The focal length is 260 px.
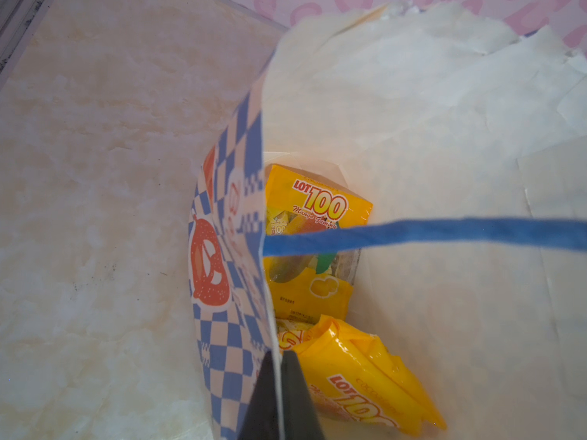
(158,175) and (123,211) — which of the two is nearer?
(123,211)

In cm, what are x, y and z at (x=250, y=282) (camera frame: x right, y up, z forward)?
(-1.6, -2.1, 9.5)

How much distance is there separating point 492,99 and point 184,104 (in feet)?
1.150

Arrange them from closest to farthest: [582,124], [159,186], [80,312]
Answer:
[582,124] → [80,312] → [159,186]

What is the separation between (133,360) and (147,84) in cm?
32.5

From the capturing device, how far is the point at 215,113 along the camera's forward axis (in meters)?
0.374

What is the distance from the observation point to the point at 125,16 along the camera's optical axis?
14.13 inches

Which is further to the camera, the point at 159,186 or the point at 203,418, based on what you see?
the point at 159,186

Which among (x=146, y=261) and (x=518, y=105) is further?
(x=146, y=261)

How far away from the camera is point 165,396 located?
27.1 cm

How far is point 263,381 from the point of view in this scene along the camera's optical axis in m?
0.077

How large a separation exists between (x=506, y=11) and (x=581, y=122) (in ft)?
1.536

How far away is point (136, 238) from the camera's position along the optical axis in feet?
0.970

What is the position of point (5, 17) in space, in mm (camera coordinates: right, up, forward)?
(-385, 254, 323)

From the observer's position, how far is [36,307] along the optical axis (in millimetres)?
247

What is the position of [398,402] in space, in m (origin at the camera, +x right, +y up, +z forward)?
(0.082, -0.134, 0.212)

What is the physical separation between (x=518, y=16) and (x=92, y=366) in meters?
0.751

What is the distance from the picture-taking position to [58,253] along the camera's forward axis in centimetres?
26.4

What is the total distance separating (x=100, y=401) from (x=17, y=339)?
0.315ft

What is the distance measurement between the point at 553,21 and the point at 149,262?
2.310 feet

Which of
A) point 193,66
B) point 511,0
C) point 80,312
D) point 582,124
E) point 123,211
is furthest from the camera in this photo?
point 511,0

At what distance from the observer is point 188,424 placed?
27.3 centimetres

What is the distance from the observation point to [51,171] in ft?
0.915
